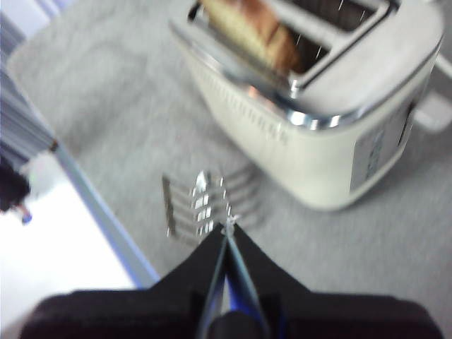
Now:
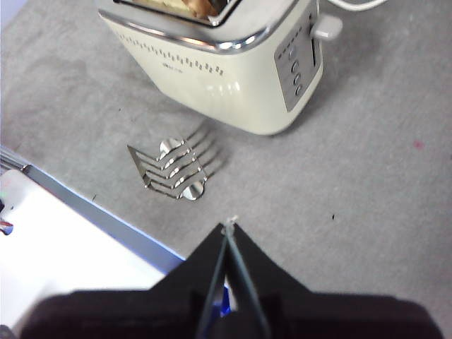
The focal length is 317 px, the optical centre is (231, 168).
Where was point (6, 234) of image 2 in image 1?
[23, 221]
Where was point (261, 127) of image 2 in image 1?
[314, 198]
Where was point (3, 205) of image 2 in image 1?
[28, 190]
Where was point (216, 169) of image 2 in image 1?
[249, 224]
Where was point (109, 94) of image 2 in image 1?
[162, 101]
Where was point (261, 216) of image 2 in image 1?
hidden
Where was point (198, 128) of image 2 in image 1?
[241, 170]
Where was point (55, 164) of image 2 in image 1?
[89, 161]
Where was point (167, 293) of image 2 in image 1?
on the gripper
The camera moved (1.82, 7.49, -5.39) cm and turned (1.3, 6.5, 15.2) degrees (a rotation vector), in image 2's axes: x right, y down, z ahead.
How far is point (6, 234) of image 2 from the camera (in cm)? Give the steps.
Same point in image 1: (23, 221)
Lens distortion: small
With the camera's turn undone = (23, 221) rotated by (-1.3, -6.5, -15.2) degrees = (-9, 296)
Parallax in y = 296 - 234 = 62 px
Pixels from centre = 296 - 168 = 128 px
Depth = (focal length * move down - pixels from centre * move ahead) / parallax = (317 * 7.49 - 128 * (-5.39)) / 62 = (2374.33 - (-689.92)) / 62 = 3064.25 / 62 = 49.4 cm
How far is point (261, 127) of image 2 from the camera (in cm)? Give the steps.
Same point in image 1: (314, 198)
Lens distortion: small
With the camera's turn undone = (314, 198) rotated by (-1.3, -6.5, -15.2) degrees = (283, 187)
Parallax in y = 187 - 127 = 60 px
Pixels from centre = 187 - 168 = 19 px
Depth = (focal length * move down - pixels from centre * move ahead) / parallax = (317 * 7.49 - 19 * (-5.39)) / 60 = (2374.33 - (-102.41)) / 60 = 2476.74 / 60 = 41.3 cm
